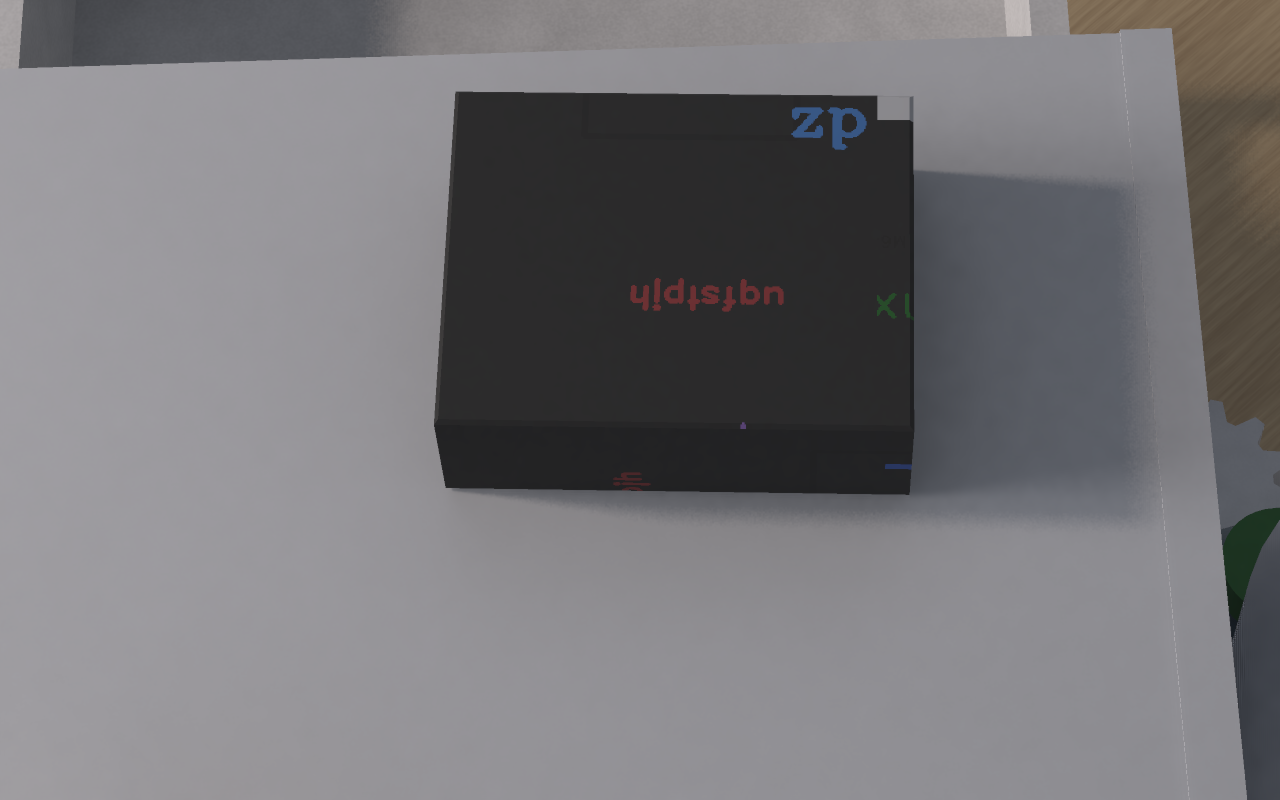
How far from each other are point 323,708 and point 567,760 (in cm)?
4.7

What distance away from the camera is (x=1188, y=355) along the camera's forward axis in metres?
0.70

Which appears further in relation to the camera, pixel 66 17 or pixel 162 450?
pixel 66 17

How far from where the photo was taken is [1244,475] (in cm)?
103.8

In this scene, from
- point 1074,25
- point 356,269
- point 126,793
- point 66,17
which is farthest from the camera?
point 1074,25

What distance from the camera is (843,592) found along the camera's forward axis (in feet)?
2.24

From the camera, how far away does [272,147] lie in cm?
73.1

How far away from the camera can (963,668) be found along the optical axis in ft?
2.21

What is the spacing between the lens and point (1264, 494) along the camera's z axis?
1.03 m

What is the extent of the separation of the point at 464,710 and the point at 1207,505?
0.475 ft

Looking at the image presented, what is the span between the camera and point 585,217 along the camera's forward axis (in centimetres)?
68.8

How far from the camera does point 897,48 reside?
0.74 meters

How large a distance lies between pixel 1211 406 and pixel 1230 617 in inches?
4.78

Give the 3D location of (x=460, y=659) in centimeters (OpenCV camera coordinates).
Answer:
(-3.3, 4.8, 67.9)

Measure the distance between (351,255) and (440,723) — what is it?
0.10m

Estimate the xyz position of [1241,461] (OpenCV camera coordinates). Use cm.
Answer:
(17.1, 1.8, 104.0)

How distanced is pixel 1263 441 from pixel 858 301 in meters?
0.42

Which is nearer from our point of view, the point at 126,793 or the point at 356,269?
the point at 126,793

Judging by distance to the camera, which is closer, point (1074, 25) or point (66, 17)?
point (66, 17)

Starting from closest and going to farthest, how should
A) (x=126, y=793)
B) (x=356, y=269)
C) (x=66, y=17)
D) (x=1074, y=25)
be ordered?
(x=126, y=793) < (x=356, y=269) < (x=66, y=17) < (x=1074, y=25)

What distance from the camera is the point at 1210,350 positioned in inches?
42.65

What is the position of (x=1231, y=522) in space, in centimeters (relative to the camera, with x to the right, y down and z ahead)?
(16.7, 3.5, 103.1)

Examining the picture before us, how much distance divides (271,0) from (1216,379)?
0.36 meters
